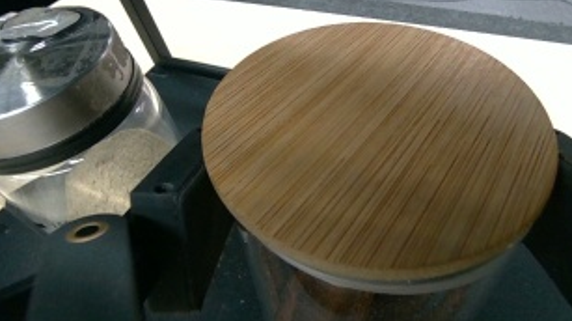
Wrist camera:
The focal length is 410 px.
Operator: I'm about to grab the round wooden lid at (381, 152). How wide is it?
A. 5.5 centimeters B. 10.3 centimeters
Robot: A
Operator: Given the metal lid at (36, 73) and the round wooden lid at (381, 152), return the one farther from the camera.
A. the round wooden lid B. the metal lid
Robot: B
